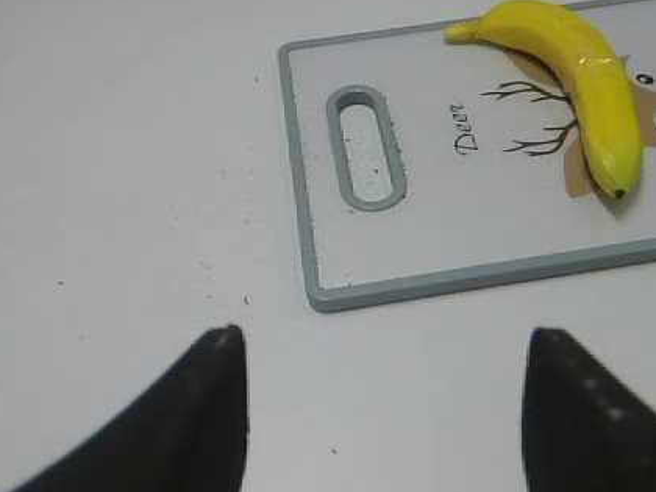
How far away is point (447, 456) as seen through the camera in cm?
36.9

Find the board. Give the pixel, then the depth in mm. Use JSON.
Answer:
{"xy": [320, 239], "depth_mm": 450}

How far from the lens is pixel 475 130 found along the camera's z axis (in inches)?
19.42

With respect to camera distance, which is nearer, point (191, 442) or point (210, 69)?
point (191, 442)

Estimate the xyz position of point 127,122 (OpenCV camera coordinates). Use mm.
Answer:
(-137, -85, 529)

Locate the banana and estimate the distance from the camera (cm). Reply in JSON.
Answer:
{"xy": [572, 80], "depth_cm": 47.9}

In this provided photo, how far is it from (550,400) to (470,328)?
30.9 centimetres

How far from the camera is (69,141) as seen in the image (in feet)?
1.713

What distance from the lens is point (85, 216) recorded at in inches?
18.94

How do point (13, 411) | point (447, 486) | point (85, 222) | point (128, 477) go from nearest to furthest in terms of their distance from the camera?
point (128, 477) → point (447, 486) → point (13, 411) → point (85, 222)

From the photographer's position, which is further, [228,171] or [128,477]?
[228,171]

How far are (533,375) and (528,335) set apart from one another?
0.304m

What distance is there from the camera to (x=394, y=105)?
0.515 metres

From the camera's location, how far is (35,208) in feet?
1.601

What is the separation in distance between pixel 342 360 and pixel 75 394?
13.7cm

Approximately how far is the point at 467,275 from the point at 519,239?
0.133 ft

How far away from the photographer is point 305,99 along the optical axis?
0.527m

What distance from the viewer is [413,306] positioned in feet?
1.380

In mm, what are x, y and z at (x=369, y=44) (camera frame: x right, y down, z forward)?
(30, -149, 558)
